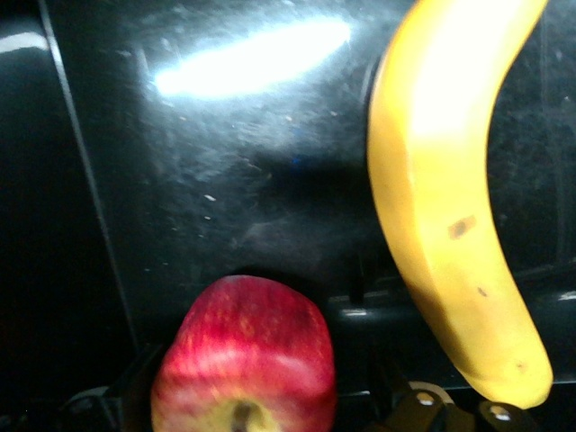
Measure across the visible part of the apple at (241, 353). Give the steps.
Physical size ≈ 6.3 cm
Edges: (166, 353), (333, 353)
Size in the image = 333 − 166 = 167 px
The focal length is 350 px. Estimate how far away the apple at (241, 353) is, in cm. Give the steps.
Depth = focal length × physical size ÷ size in the image = 350 × 6.3 ÷ 167 = 13.2 cm
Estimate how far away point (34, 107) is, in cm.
14.9
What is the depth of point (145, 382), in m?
0.130
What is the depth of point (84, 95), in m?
0.148
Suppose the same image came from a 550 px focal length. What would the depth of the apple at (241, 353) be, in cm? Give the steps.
Depth = focal length × physical size ÷ size in the image = 550 × 6.3 ÷ 167 = 20.7 cm
